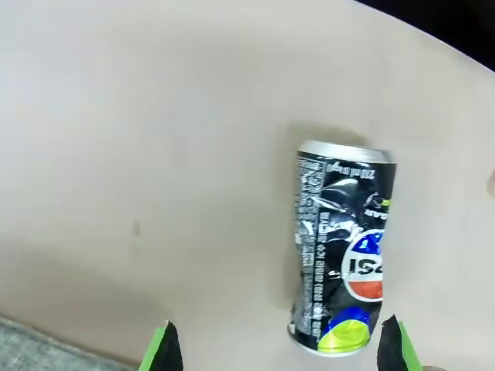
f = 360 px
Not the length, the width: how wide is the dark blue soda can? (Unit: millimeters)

I'd estimate 44mm.

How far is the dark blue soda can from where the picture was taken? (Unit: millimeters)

Approximately 171mm.

